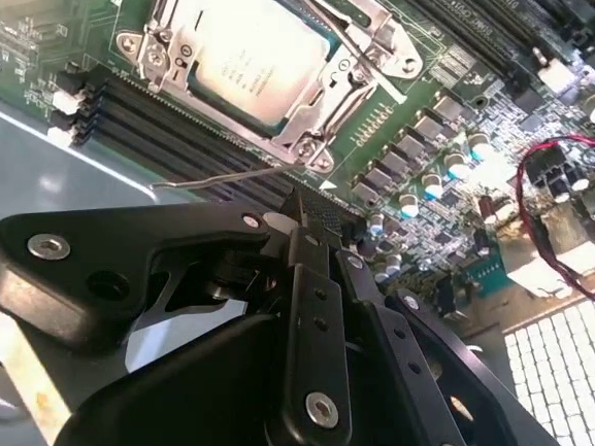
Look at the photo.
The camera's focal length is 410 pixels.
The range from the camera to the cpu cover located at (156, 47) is 15.5 centimeters.
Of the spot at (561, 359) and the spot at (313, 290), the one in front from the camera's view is the spot at (313, 290).
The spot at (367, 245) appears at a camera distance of 19.8 centimeters.
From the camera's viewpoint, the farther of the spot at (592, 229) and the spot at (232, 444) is the spot at (592, 229).
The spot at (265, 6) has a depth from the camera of 13.8 centimeters.
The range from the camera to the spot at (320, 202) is 15.5 centimeters.
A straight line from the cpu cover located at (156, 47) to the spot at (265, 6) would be 4.7 centimeters long.
